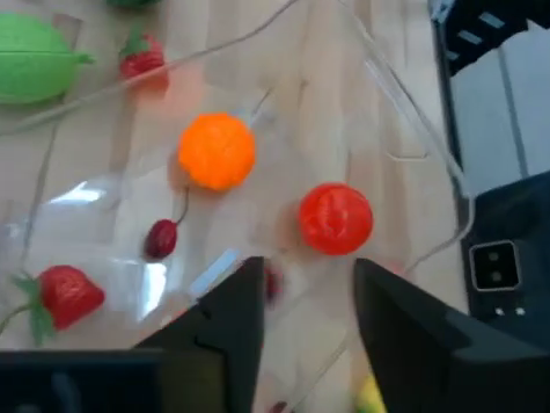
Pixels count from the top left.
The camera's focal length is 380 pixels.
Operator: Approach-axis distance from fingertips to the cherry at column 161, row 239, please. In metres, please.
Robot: 0.112 m
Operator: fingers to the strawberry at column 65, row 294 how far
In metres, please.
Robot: 0.144 m
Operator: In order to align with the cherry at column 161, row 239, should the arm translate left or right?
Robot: Left
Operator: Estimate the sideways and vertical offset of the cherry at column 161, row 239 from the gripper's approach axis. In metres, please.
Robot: Left by 0.081 m / down by 0.041 m
